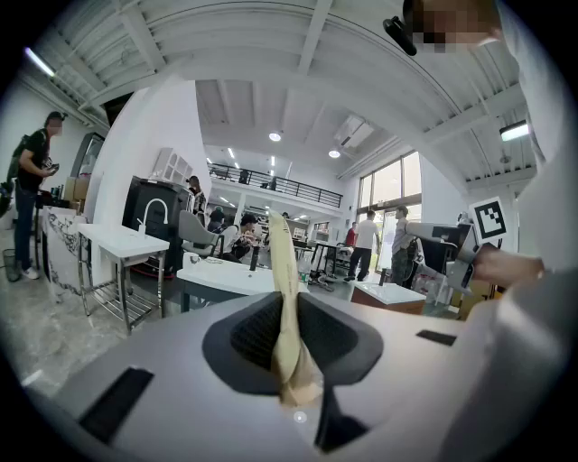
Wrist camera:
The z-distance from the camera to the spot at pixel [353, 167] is 578.0 cm.
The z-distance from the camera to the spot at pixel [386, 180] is 468.6 cm.
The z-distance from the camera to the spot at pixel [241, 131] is 556.5 cm.
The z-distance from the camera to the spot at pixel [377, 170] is 523.1 cm.
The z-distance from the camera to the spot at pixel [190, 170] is 264.8 cm.
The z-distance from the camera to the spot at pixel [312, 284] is 225.9 cm.
